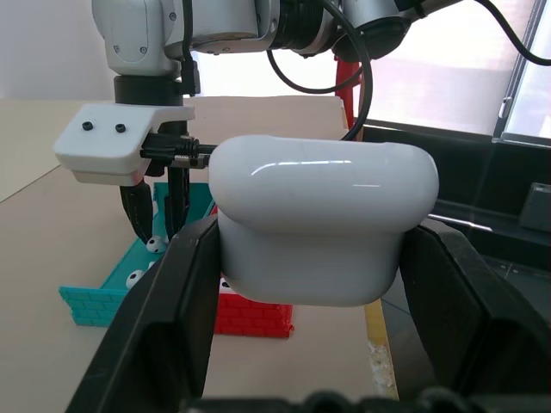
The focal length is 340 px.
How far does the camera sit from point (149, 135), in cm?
About 20 centimetres.
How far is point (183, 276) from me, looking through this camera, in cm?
About 7 centimetres.
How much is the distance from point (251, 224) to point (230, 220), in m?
About 0.01 metres.
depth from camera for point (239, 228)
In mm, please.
About 86 millimetres.
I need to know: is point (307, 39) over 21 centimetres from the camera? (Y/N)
Y.
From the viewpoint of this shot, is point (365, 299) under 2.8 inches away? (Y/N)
N.
